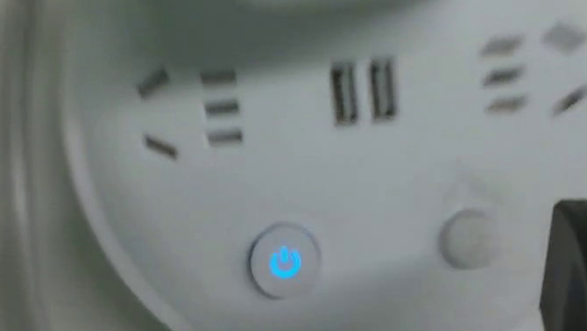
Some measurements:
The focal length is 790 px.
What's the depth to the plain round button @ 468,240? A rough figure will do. About 19 centimetres.
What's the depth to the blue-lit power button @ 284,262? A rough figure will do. About 18 centimetres.
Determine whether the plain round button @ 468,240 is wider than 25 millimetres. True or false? false
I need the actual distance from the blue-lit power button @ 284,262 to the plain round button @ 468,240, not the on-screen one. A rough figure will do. I get 4 centimetres.
